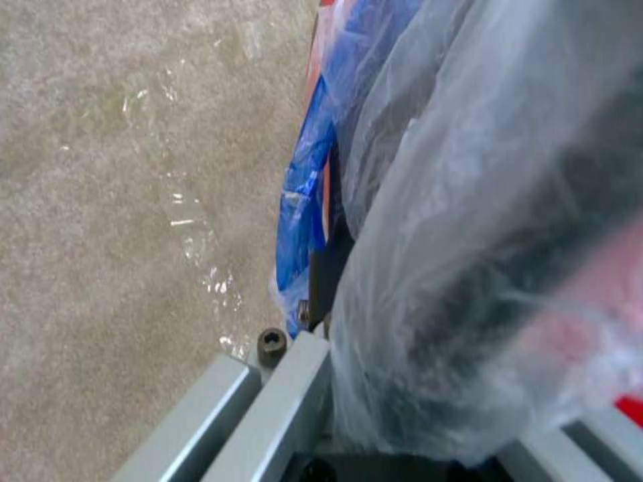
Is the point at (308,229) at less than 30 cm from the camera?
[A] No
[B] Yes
B
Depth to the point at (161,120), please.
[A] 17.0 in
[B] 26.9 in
A
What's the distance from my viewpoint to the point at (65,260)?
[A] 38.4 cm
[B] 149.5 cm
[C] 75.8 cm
A
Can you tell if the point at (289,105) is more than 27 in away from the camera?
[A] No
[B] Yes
A
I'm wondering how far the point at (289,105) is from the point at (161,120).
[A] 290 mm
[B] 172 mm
B
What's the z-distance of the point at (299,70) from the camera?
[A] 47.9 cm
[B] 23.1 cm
A
